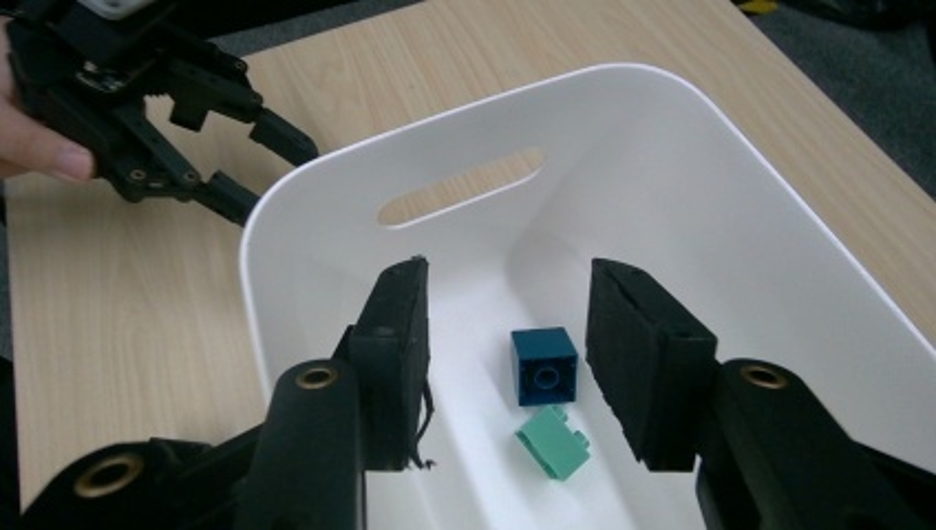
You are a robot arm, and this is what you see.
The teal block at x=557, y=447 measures 2.1cm across.
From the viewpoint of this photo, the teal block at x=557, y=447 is 23.1cm away.
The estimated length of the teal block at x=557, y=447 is 3.0cm.
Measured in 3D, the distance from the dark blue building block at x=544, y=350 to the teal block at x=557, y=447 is 5.0cm.
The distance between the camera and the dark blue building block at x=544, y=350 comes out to 25.6cm.
